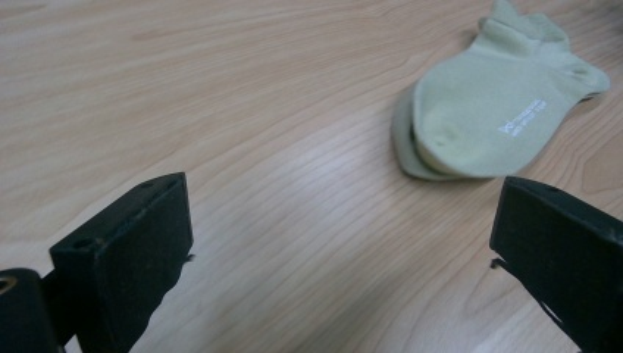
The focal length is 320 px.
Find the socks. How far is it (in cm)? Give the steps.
Location: (491, 121)
Opposite edges: (444, 61), (536, 156)
Apparent size = √((536 − 444)² + (156 − 61)²) = 132 px
Actual size ≈ 7.6 cm
Distance from the camera = focal length × actual size ÷ apparent size = 320 × 7.6 ÷ 132 = 18.4 cm
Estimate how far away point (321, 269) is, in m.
0.13
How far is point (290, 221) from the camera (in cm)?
14.1
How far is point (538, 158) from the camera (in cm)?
18.4
